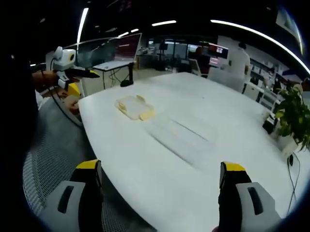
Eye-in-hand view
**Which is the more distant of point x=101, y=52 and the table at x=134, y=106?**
It's point x=101, y=52.

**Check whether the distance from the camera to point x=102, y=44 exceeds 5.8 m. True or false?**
False.

